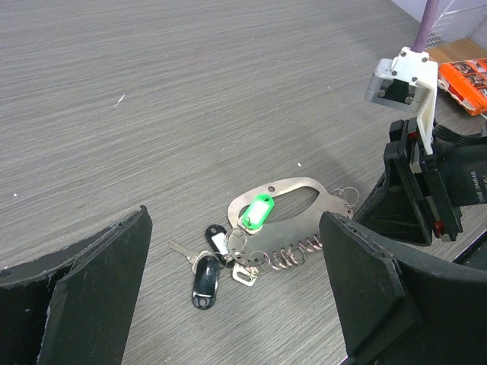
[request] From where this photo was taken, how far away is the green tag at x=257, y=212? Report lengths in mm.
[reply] 317 millimeters.
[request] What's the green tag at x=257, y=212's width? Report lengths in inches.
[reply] Probably around 0.9 inches.
